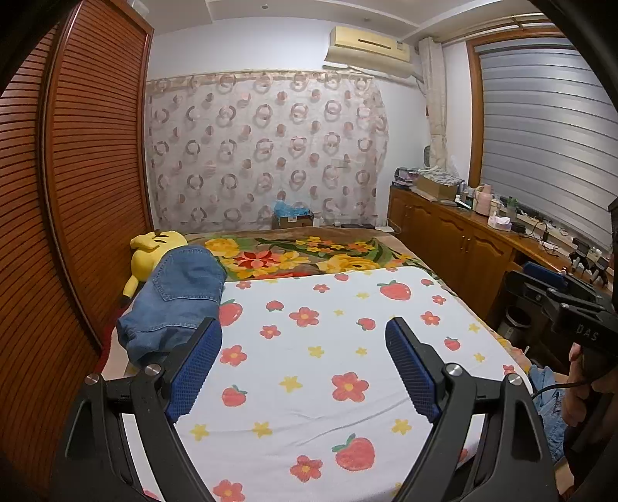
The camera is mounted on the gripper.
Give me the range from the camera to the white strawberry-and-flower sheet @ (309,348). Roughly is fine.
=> 360mm.
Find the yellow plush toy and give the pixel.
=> (155,251)
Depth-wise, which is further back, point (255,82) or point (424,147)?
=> Point (424,147).
